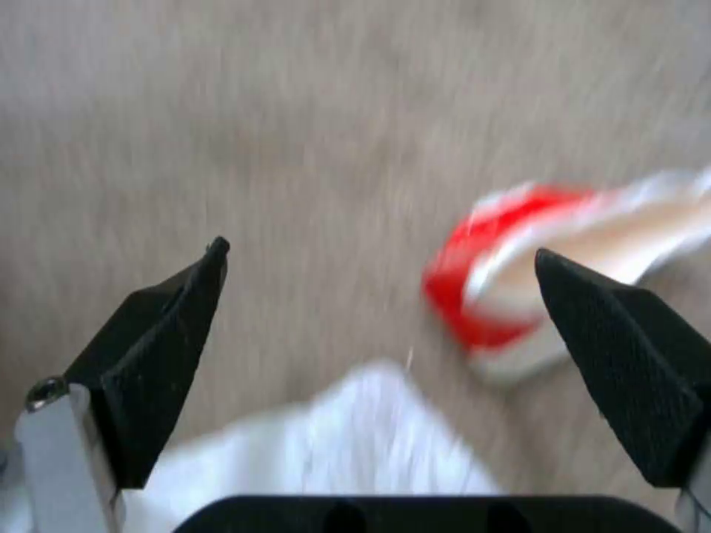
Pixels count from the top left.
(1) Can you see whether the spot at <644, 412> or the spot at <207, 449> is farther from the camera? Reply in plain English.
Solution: My answer is the spot at <207, 449>.
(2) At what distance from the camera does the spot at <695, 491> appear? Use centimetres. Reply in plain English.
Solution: Approximately 6.7 cm.
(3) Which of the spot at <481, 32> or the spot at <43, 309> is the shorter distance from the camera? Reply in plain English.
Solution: That's the spot at <43, 309>.
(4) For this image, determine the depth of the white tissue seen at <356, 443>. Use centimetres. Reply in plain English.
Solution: Its depth is about 17.7 cm.
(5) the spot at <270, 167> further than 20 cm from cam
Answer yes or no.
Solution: Yes.
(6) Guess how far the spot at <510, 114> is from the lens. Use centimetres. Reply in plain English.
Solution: It's 27.3 cm away.
